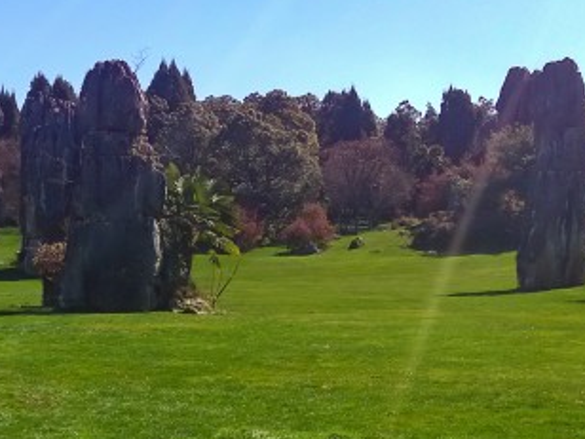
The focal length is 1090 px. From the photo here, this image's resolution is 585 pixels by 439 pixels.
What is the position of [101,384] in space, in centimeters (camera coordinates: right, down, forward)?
(-422, 365, 2367)

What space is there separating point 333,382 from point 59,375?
20.9 feet

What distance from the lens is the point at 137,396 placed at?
73.0 ft

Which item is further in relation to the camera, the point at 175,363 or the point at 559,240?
the point at 559,240

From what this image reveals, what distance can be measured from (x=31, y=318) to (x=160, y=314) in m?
5.69

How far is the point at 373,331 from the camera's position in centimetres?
3599

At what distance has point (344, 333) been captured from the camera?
35190 mm

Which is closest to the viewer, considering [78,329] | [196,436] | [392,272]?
[196,436]

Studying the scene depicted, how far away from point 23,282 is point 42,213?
12.3m

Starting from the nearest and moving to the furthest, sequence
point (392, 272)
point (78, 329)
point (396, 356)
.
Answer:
point (396, 356) < point (78, 329) < point (392, 272)

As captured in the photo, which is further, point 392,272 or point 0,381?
point 392,272

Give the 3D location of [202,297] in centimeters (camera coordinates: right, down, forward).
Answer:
(-416, 359, 4972)

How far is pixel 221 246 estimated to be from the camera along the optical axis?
49.8 meters

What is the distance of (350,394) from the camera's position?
75.1ft

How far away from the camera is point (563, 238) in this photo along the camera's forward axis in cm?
6312

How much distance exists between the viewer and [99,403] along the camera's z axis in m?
21.2

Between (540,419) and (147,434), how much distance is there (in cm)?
733

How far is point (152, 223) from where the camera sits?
46.9 meters

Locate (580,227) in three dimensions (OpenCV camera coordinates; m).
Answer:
(16.58, 0.50, 63.97)

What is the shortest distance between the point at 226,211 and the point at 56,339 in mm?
20252

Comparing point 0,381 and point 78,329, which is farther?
point 78,329

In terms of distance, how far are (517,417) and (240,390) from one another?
239 inches

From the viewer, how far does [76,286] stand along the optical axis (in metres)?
45.7
